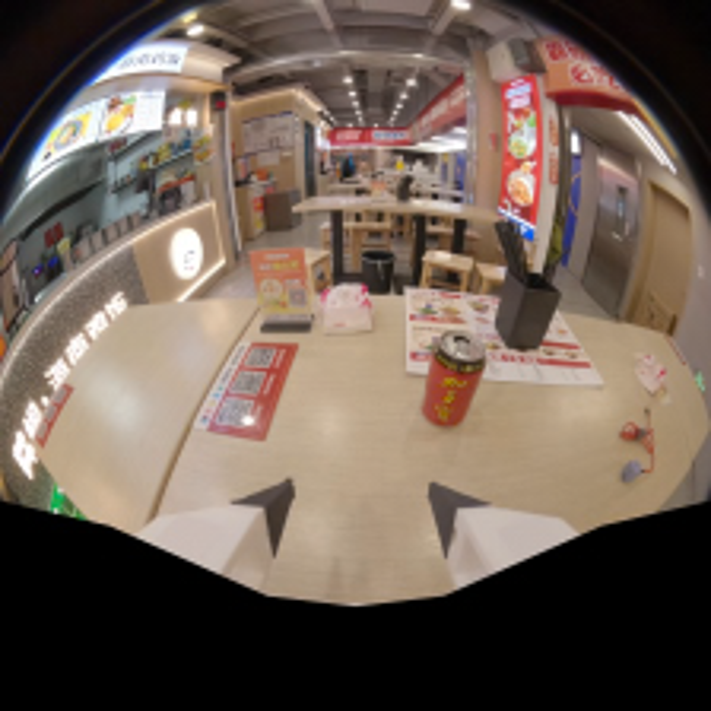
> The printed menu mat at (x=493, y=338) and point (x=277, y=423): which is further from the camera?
the printed menu mat at (x=493, y=338)
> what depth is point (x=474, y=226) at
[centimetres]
211 cm
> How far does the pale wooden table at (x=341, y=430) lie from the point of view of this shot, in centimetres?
34 cm
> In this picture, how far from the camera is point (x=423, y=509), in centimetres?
26 cm
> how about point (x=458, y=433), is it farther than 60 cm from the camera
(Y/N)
N
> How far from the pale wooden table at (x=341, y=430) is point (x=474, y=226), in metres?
2.43 m
